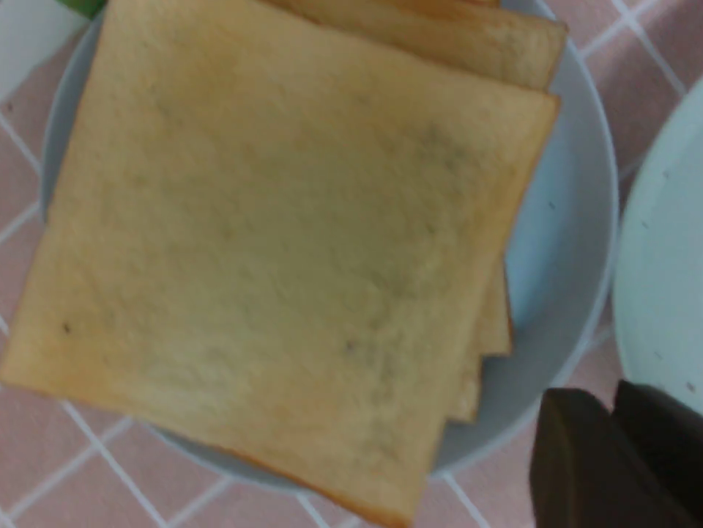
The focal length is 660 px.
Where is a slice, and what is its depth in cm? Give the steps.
Position in the image: (299, 166)
Edge pixels: (63, 166), (475, 313)
Size in the image = √((475 − 63)² + (313 − 166)²) = 437 px
Actual size ≈ 12.8 cm
Depth = focal length × actual size ÷ size in the image = 660 × 12.8 ÷ 437 = 19.3 cm
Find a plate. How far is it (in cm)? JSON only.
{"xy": [566, 222], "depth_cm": 22.5}
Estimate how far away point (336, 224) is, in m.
0.197
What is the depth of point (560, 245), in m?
0.226
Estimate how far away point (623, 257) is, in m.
0.222
